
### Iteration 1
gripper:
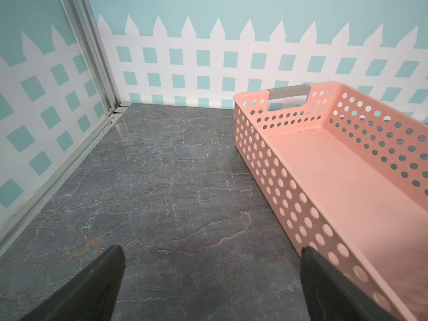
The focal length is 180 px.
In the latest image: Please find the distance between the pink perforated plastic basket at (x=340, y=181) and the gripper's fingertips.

25.4cm.


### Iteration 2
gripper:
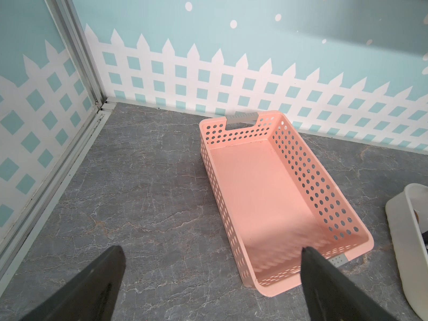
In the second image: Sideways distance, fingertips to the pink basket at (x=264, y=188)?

Right by 12.3cm.

